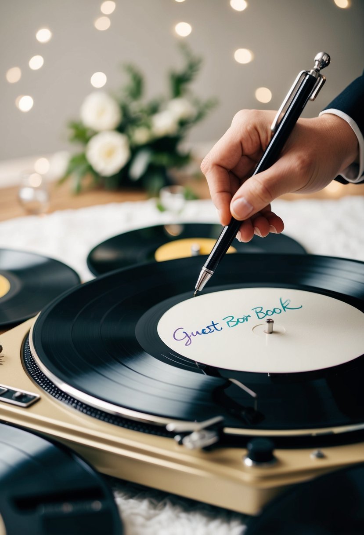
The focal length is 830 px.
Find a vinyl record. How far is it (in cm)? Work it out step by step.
Position in the image: (176, 245)
Opposite edges: (90, 252), (295, 240)
Size in the image = √((295 - 90)² + (252 - 240)²) = 205 px
Real size ≈ 28.5 cm
Distance from the camera = focal length · real size / size in the image = 830 · 28.5 / 205 = 115.4 cm
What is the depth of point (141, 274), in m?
0.919
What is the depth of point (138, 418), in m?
0.686
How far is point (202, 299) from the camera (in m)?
0.860
